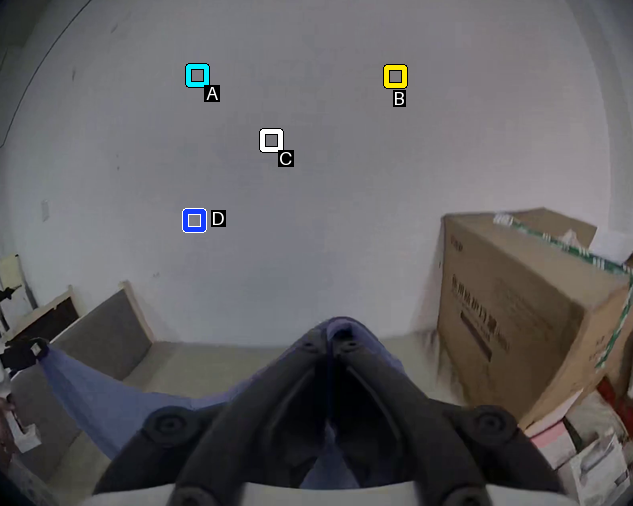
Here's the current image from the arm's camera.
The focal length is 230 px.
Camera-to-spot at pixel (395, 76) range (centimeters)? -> 55.7 cm
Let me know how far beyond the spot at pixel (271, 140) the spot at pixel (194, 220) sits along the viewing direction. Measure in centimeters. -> 12.5 cm
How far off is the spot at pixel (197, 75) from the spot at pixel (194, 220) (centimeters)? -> 56.9 cm
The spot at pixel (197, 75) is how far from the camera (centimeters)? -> 59.9 cm
